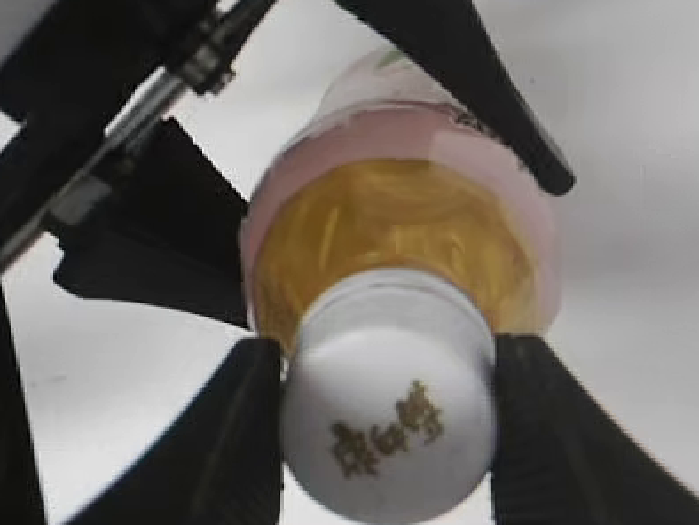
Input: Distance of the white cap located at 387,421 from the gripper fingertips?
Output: 0.008 metres
